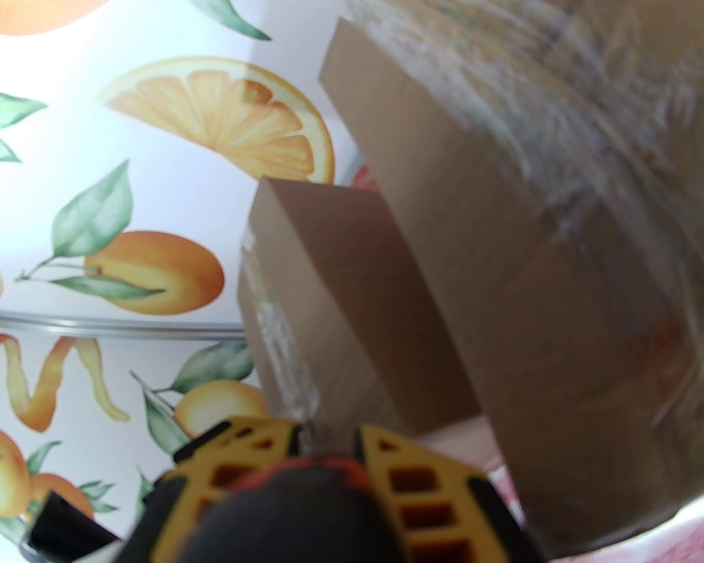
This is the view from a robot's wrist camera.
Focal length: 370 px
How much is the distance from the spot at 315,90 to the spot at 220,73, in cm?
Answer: 11.5
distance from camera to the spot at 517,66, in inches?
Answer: 2.6
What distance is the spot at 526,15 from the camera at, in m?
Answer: 0.060
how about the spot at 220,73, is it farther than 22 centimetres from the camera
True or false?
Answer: true
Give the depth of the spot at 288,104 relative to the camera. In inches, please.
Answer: 15.9
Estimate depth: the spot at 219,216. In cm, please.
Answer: 53.6
